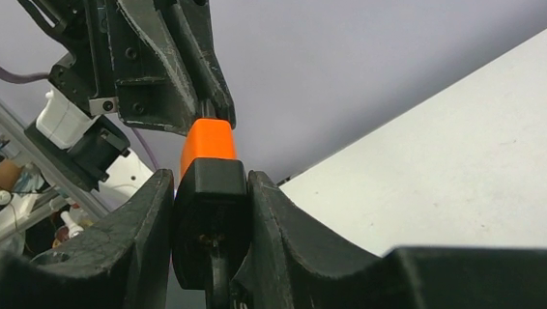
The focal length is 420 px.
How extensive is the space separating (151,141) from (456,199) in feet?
1.72

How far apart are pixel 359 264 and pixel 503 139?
69.9 centimetres

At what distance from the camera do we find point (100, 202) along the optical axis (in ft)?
2.73

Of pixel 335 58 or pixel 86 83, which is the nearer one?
pixel 86 83

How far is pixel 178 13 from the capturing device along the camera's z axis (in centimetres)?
20.0

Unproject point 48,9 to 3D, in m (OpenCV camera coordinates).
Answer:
(-0.161, -0.104, 0.276)

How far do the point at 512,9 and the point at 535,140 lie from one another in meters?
0.32

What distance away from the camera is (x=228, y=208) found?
12.1cm

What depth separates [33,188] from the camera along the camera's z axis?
53.22 inches

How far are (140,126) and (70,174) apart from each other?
0.39 metres

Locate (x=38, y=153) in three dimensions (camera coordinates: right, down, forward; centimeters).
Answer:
(-43.1, -0.1, 72.2)

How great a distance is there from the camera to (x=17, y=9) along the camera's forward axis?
1.979ft

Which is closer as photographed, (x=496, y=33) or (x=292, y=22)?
(x=292, y=22)

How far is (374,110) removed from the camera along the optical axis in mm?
875

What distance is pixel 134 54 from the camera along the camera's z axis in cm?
21.3

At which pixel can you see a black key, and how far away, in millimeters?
(218, 284), 119 millimeters

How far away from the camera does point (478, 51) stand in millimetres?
867

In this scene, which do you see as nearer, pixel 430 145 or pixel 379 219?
pixel 379 219
